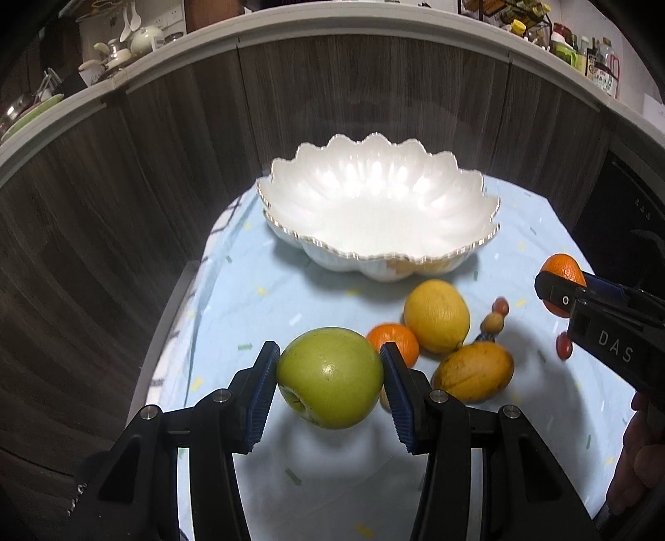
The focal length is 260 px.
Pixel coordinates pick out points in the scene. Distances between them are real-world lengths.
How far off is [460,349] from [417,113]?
50.8 centimetres

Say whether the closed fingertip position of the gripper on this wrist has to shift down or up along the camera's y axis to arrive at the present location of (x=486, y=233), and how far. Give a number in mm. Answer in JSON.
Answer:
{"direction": "up", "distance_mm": 85}

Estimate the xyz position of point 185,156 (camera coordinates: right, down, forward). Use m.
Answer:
(-0.385, -0.339, 0.544)

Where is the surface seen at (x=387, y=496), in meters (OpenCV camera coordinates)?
(0.041, 0.153, 0.133)

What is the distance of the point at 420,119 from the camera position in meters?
0.456

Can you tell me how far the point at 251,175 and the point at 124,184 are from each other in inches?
14.94

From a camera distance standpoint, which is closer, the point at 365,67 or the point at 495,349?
the point at 495,349

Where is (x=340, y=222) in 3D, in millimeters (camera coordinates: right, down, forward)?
(14, -77, 316)

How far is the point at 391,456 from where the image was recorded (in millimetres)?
153

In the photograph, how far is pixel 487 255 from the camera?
0.276 m

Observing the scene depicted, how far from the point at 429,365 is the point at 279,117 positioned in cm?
55.7

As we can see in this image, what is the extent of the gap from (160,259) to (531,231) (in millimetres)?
963

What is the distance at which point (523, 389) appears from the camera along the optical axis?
169mm

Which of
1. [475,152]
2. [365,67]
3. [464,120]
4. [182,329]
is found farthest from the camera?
[475,152]

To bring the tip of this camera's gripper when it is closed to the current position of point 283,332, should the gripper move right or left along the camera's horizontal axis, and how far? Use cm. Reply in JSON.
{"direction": "left", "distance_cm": 4.2}

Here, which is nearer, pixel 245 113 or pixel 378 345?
pixel 378 345

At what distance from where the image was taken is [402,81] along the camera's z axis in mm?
391

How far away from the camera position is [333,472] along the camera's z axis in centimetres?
14.8

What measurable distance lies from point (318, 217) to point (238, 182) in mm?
417

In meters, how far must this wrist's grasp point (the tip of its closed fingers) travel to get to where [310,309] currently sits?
0.111

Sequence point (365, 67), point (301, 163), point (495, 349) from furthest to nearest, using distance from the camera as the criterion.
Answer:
1. point (365, 67)
2. point (301, 163)
3. point (495, 349)

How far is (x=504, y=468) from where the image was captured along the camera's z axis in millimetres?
42

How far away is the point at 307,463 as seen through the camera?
154mm

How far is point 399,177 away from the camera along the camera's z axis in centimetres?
36.1

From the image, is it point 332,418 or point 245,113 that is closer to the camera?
point 332,418

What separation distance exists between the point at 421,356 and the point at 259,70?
58.7 centimetres

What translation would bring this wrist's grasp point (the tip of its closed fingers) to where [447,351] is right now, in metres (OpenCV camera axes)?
(0.094, 0.019, 0.053)
